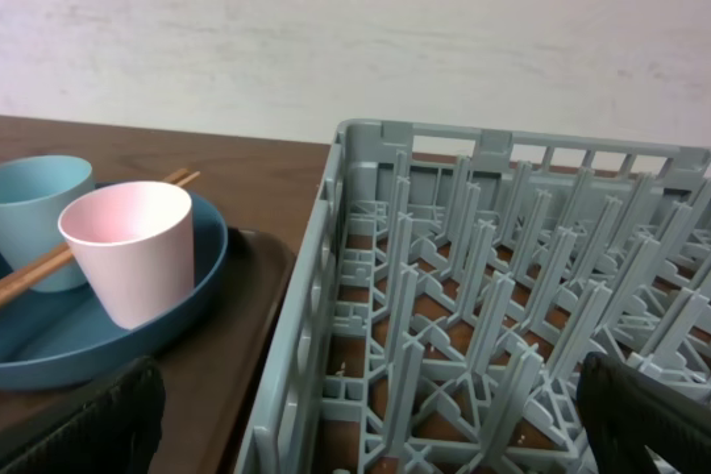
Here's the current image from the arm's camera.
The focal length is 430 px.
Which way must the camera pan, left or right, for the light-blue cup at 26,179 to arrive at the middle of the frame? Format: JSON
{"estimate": "left"}
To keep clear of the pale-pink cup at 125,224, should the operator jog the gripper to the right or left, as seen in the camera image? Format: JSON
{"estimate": "right"}
